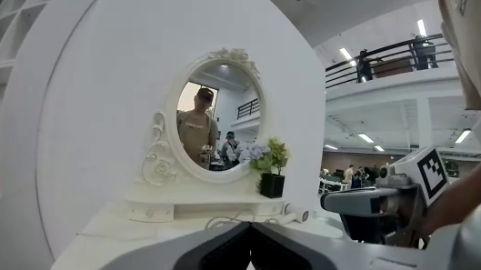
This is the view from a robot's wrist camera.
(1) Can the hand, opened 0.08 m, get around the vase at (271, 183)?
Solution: No
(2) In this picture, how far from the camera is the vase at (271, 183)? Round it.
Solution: 28 in
